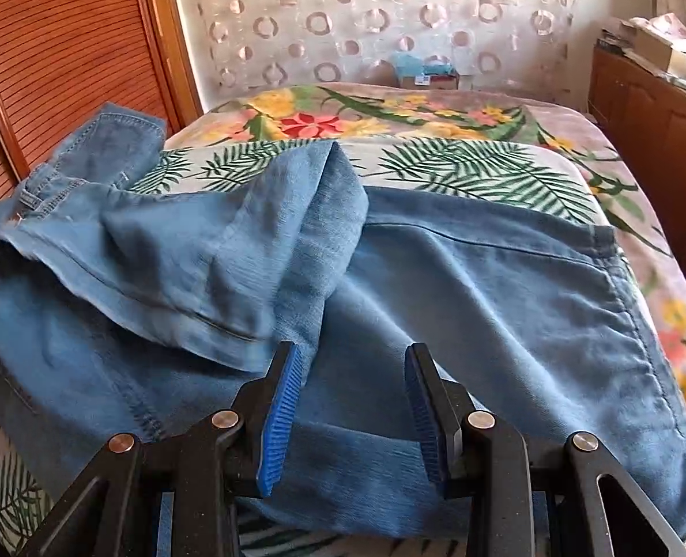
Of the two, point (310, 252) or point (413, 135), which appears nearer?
point (310, 252)

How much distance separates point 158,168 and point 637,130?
5.829 ft

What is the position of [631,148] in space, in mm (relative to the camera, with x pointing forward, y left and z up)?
(1175, -1322, 581)

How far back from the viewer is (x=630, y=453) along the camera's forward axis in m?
0.117

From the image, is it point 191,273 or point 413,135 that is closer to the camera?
point 191,273

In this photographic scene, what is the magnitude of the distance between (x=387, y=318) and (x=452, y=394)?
0.100m

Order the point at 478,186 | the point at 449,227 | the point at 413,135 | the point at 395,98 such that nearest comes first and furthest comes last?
the point at 449,227 → the point at 478,186 → the point at 413,135 → the point at 395,98

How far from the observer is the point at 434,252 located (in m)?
0.221

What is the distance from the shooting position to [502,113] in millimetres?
1051

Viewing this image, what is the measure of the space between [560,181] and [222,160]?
0.368 m

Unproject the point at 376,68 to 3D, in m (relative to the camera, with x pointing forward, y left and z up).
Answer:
(1.753, -0.182, 1.164)

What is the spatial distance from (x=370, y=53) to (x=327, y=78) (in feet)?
0.965

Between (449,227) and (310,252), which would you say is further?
(449,227)

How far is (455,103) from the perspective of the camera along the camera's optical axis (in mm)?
1133

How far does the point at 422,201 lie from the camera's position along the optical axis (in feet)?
0.882

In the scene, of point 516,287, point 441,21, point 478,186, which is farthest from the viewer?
point 441,21

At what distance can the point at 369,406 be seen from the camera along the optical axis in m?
0.152

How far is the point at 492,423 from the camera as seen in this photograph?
71 millimetres

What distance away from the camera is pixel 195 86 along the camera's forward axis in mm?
1982

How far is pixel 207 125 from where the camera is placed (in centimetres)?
111.3

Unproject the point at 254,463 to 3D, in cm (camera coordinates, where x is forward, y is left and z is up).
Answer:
(6.6, 1.8, -3.9)

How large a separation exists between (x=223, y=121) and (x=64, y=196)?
94.6 cm

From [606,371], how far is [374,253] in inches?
6.35
